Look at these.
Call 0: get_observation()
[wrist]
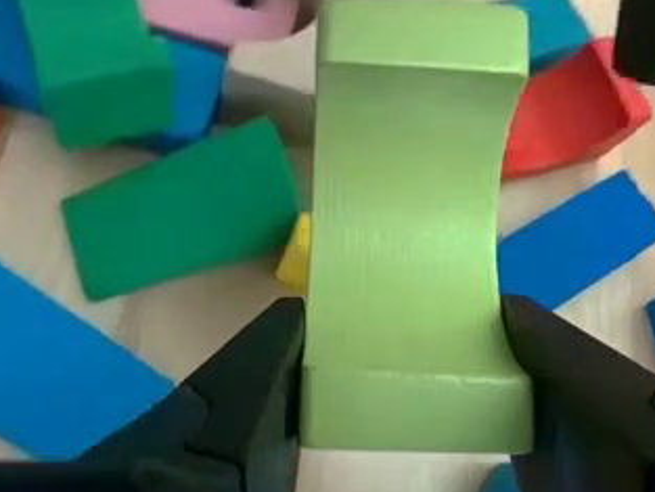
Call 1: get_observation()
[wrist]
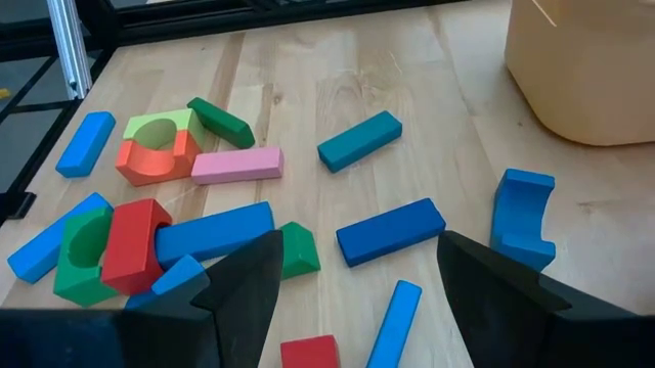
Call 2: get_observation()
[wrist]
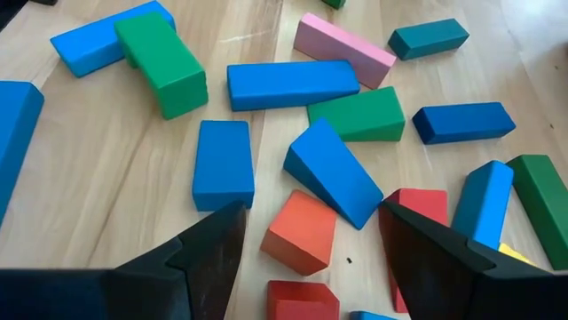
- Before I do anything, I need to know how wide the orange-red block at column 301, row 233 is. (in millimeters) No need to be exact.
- 28 mm.
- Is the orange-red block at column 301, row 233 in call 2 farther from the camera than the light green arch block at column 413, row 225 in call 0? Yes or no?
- Yes.
